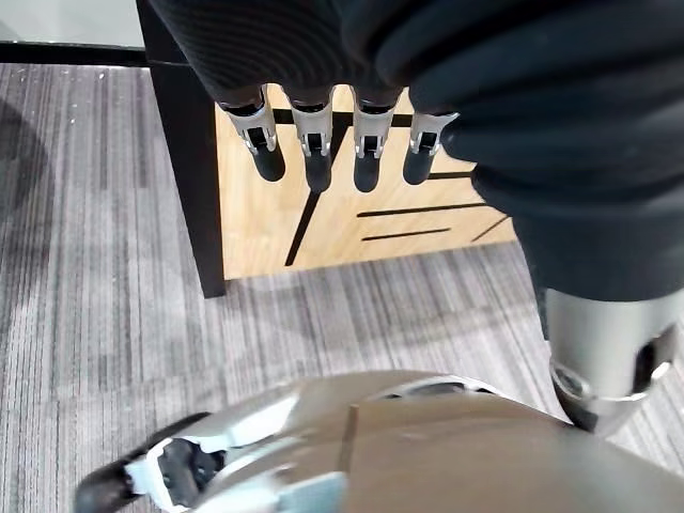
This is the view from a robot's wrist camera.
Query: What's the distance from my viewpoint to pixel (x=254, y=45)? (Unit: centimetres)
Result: 6.6
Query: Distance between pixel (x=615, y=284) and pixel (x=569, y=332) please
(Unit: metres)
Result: 0.019
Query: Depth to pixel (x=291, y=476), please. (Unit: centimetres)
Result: 11.4
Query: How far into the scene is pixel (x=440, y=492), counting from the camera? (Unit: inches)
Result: 3.3
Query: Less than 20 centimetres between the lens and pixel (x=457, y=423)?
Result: yes
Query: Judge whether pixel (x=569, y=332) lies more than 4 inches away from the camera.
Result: no
